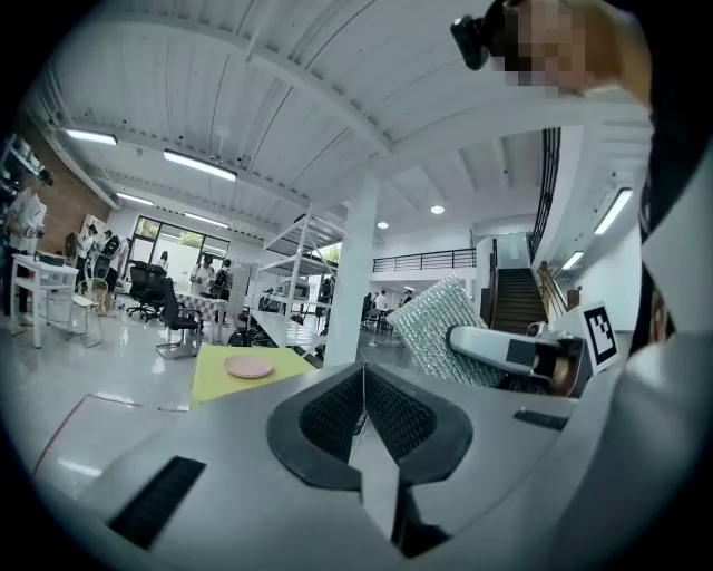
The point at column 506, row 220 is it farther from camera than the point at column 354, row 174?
yes
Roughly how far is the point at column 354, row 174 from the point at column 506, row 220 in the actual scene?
780 centimetres
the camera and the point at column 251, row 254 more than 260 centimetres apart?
yes
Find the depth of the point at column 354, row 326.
173 centimetres
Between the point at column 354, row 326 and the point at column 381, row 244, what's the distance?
809 centimetres
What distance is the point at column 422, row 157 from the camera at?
149 centimetres
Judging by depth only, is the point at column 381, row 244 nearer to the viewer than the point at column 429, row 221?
no
